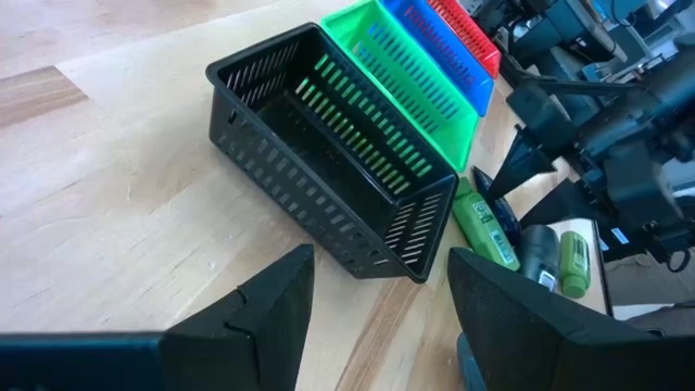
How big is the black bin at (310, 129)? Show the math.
Physical span ≈ 16.1 cm
Edge pixels: (237, 53), (431, 261)
Apparent span = √((431 - 237)² + (261 - 53)²) = 284 px
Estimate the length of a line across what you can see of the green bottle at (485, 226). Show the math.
Physical span ≈ 2.9 cm
Edge pixels: (467, 237), (495, 220)
Apparent span = √((495 - 467)² + (237 - 220)²) = 33 px
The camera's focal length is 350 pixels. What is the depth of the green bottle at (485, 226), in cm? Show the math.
Distance from the camera = focal length × physical span / apparent span = 350 × 2.9 / 33 = 30.8 cm
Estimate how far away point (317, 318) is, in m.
0.21
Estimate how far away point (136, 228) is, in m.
0.17
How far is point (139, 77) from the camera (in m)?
0.21
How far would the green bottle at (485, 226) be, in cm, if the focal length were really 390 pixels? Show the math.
Distance from the camera = focal length × physical span / apparent span = 390 × 2.9 / 33 = 34.3 cm
